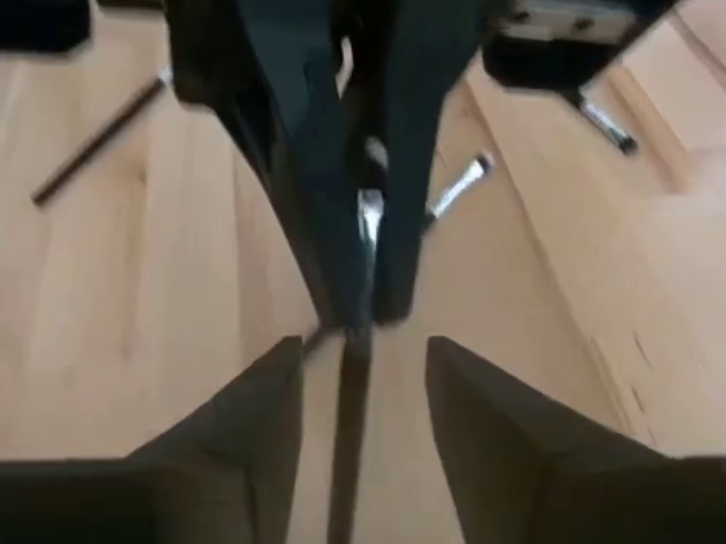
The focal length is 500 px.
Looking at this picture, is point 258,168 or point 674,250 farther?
point 674,250

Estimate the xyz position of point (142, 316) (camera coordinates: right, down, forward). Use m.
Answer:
(-0.096, 0.019, 0.210)

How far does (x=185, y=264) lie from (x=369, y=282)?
0.510ft

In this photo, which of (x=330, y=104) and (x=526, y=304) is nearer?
(x=330, y=104)

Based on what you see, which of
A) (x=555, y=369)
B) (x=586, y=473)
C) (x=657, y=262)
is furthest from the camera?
(x=657, y=262)

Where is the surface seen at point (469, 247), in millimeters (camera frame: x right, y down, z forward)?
(48, -11, 233)

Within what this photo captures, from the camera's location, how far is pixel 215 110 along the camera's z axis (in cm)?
12.4

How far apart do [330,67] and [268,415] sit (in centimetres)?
6.4

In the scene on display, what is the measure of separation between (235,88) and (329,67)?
3.0cm

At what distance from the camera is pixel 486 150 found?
26.5 centimetres

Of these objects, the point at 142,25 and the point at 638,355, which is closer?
the point at 638,355

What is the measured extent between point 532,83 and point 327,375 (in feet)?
0.414

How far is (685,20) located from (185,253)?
33.0 cm

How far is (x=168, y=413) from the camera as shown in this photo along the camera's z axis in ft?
0.621

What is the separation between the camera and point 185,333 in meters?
0.207

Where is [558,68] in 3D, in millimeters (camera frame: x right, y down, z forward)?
(60, -63, 160)

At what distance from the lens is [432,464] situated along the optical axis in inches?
7.20

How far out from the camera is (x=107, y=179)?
251 mm

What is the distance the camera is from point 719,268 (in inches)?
9.02

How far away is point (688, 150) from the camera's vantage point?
0.873ft

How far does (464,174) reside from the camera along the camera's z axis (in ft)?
0.839

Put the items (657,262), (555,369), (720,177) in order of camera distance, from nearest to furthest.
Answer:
(555,369) → (657,262) → (720,177)

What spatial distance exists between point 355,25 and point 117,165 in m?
0.192
